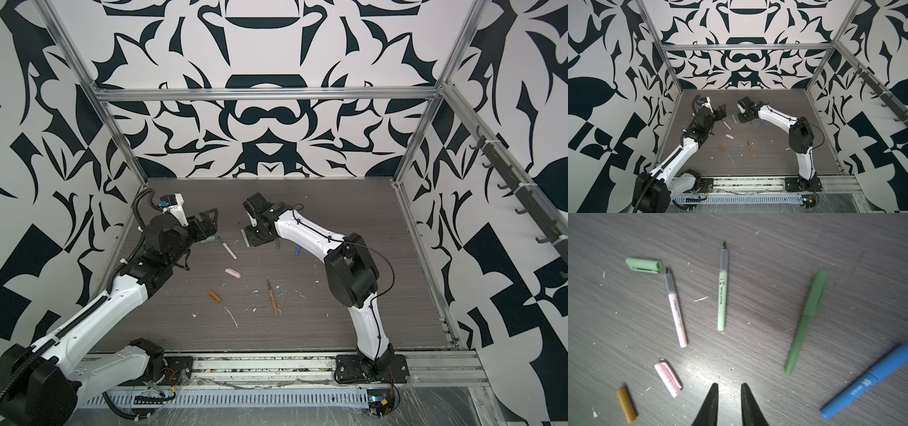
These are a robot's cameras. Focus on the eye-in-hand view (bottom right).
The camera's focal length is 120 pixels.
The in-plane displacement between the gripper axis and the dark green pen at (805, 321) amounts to 0.103 m right and 0.014 m up.
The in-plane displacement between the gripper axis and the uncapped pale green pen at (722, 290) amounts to 0.009 m left and 0.046 m up.
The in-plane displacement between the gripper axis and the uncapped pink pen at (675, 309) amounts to 0.083 m left and 0.019 m up.
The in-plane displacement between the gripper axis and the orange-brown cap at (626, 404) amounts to 0.178 m left and 0.127 m down.
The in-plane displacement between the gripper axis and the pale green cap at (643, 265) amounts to 0.136 m left and 0.076 m up.
